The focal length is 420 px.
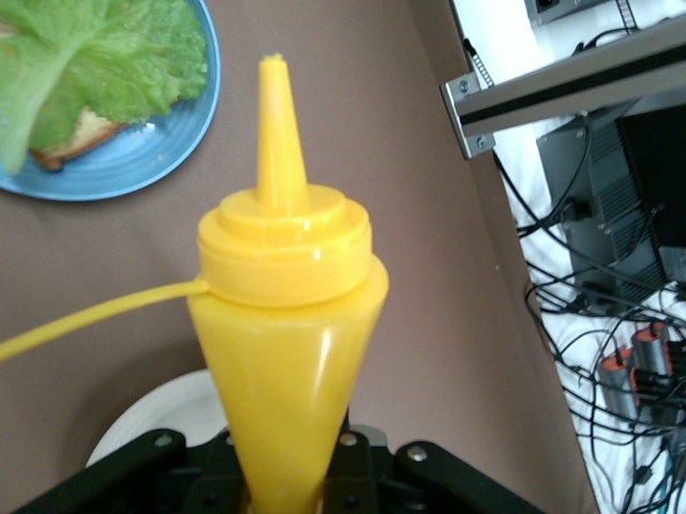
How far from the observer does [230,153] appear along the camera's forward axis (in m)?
0.34

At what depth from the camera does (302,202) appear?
8.2 cm

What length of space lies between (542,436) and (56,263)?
0.57 m

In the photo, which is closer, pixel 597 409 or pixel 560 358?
pixel 560 358

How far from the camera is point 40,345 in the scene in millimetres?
293

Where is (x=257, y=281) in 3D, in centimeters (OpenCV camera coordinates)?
(-1.6, 0.4, 7.6)

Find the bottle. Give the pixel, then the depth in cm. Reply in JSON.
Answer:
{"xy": [284, 321], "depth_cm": 7.8}

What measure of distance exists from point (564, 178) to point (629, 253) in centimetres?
11.8

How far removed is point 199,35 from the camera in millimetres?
296

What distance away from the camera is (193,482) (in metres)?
0.10

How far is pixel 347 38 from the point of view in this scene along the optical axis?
1.217ft

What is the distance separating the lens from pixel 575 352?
543mm

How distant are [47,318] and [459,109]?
1.298 feet

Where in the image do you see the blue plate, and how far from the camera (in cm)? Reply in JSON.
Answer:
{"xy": [140, 160], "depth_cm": 30.2}

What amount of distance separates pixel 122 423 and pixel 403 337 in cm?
25.9

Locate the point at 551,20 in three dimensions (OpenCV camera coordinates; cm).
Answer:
(23.5, -27.3, 47.0)

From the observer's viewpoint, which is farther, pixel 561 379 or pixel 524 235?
pixel 561 379

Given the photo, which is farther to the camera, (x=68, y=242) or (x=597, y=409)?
(x=597, y=409)

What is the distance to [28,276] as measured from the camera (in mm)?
288
